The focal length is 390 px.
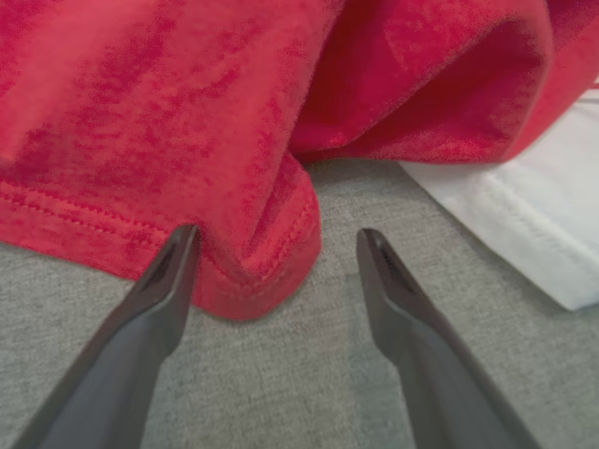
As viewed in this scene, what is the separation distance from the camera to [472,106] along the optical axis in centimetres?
11.3

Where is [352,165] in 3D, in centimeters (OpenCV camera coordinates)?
(1.7, -2.0, 13.0)

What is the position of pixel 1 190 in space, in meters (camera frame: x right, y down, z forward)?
(-0.083, -0.009, 0.101)

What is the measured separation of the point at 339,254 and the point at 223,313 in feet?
0.123

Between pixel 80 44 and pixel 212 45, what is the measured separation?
1.40 inches

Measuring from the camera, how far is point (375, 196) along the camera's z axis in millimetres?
126

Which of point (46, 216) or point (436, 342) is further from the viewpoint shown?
point (46, 216)

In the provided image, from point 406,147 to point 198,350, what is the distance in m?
0.083

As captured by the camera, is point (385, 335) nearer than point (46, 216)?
Yes

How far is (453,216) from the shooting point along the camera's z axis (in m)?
0.126

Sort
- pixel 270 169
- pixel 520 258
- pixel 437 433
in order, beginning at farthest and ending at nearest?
pixel 520 258 > pixel 270 169 > pixel 437 433

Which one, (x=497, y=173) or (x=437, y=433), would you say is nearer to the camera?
(x=437, y=433)

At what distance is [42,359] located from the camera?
9.4cm

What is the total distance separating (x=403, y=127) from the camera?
0.118m

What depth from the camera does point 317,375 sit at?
102mm

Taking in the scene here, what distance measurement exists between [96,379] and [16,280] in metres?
0.062

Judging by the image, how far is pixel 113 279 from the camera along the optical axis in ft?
0.348

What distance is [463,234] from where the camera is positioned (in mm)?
124

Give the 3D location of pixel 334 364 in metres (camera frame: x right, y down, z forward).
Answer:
(0.009, 0.036, 0.103)

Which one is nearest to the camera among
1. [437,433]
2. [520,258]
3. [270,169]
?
[437,433]

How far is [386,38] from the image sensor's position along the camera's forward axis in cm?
9.5

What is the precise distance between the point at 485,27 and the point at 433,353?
6.9cm

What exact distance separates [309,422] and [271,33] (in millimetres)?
94
